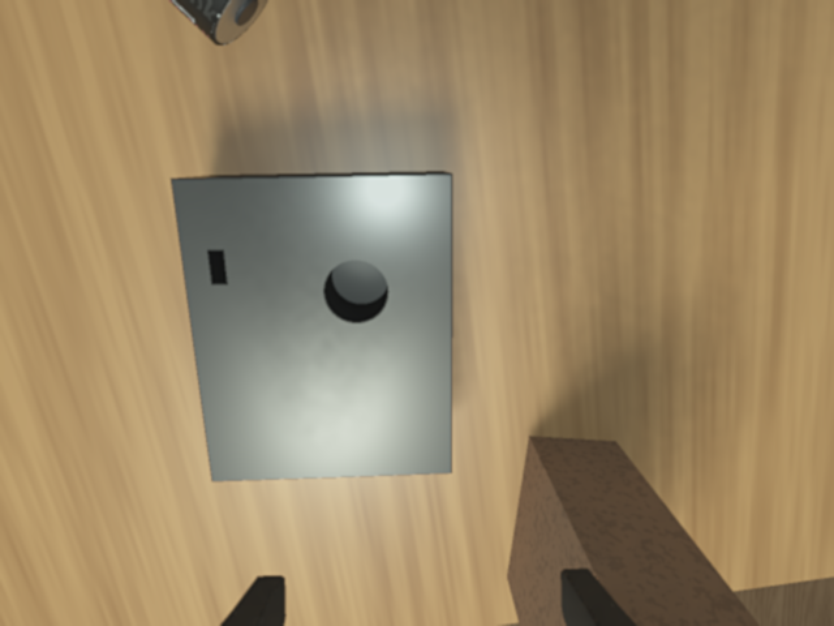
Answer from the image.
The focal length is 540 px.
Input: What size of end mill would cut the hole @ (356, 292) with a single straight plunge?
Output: about 2 centimetres
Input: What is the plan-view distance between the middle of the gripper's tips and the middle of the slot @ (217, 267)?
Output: about 9 centimetres
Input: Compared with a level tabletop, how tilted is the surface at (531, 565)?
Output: about 90°
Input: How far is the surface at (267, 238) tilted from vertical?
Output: about 90°
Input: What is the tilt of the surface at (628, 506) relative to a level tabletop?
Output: about 90°
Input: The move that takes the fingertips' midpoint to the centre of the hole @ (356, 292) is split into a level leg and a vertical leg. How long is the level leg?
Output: about 6 centimetres
